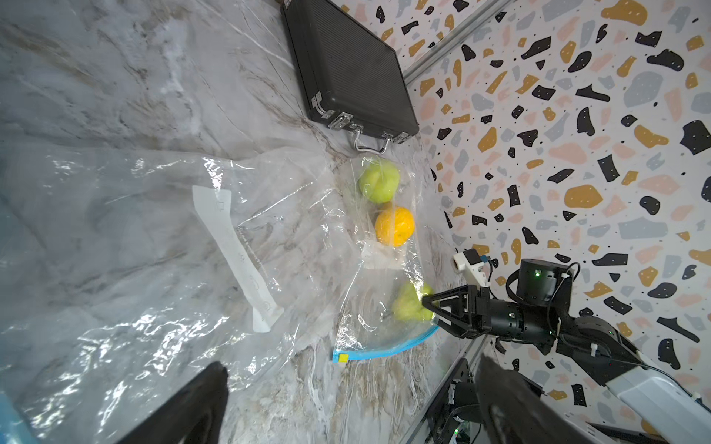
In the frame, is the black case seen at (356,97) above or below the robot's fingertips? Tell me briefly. In the frame, the black case seen at (356,97) is above the robot's fingertips.
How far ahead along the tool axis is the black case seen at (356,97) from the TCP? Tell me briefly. 40.8 centimeters more.
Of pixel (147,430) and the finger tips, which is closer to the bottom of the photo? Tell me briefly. Pixel (147,430) is nearer the bottom of the photo than the finger tips.
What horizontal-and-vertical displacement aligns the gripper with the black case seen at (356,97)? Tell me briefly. 1.0 centimeters right and 8.5 centimeters up in the tool frame.
